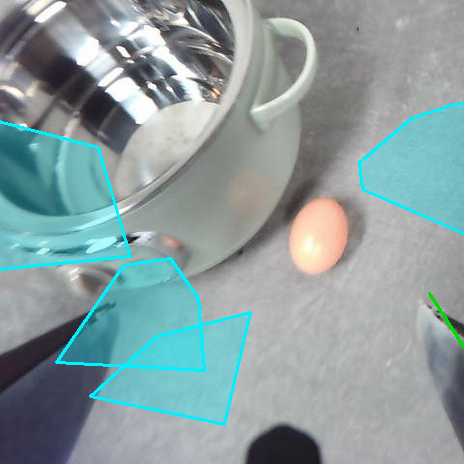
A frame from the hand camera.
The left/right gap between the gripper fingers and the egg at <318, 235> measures 30 millimeters right.
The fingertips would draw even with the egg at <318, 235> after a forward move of 177 millimeters.
